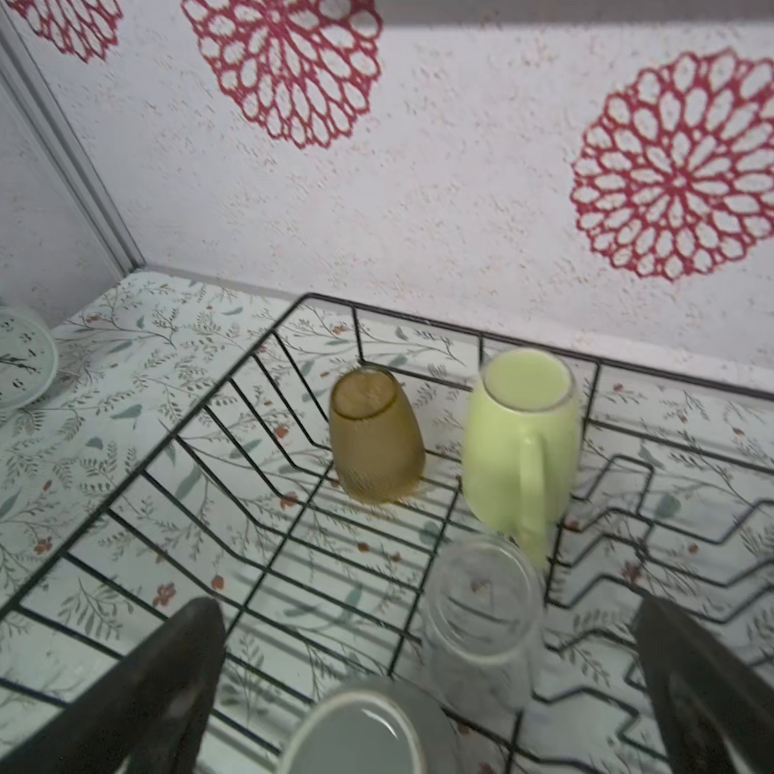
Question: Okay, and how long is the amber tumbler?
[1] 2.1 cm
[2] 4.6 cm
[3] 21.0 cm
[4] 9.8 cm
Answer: 4

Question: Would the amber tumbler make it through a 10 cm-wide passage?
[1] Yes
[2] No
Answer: 1

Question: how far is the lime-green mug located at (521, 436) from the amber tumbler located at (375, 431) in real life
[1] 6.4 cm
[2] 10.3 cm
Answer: 2

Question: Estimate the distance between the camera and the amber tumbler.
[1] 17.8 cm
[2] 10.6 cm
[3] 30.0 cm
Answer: 3

